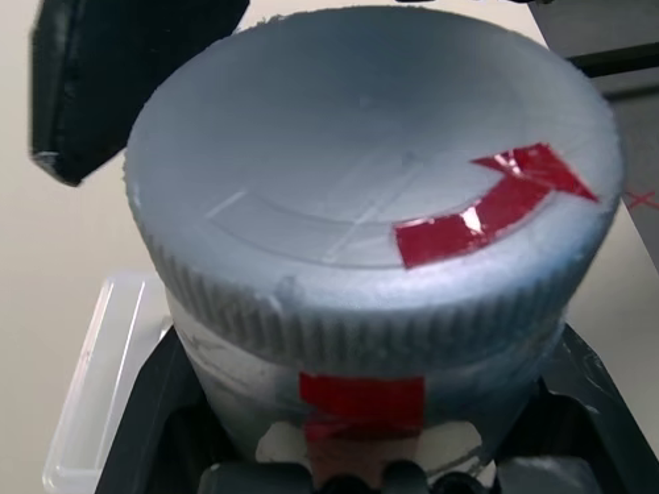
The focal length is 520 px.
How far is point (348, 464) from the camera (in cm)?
6.8
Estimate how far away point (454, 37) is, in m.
0.075
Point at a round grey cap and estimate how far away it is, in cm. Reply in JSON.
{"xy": [374, 190], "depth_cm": 5.8}
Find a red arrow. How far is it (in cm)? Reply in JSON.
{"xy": [535, 173], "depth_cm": 5.8}
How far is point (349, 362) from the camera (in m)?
0.054
